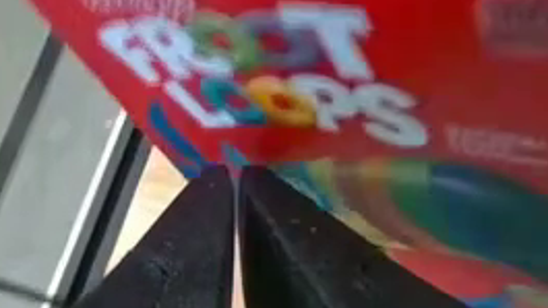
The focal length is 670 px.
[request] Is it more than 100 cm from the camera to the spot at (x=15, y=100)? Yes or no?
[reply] yes
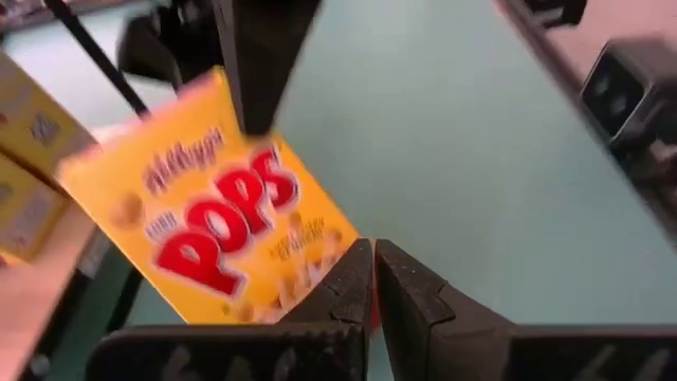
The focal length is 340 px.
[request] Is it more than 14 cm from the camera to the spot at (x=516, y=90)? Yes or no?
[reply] yes
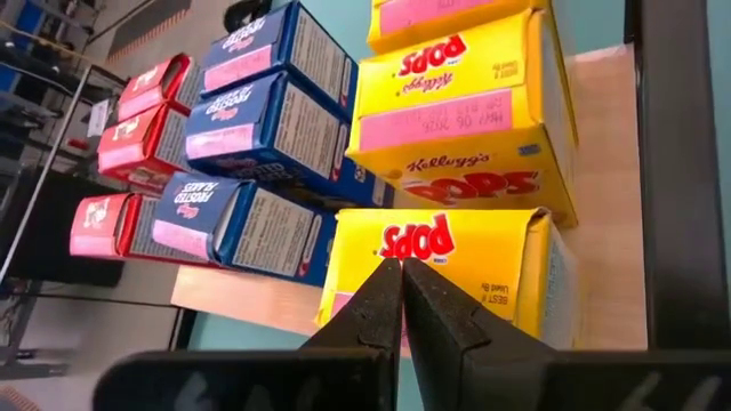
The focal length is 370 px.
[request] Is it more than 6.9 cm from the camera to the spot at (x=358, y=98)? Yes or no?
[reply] yes
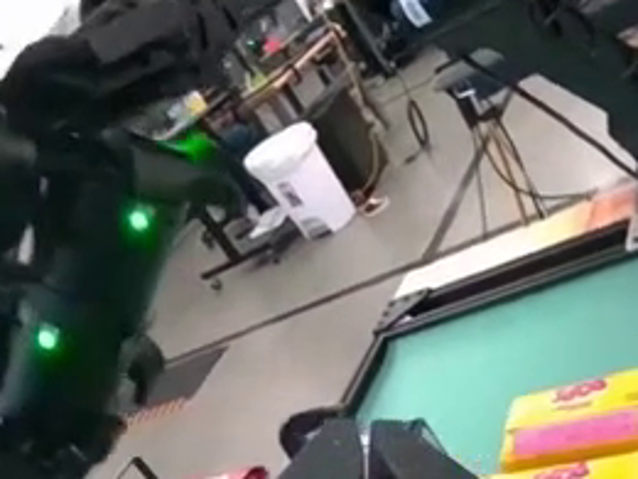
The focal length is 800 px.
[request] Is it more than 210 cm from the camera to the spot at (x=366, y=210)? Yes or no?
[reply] yes
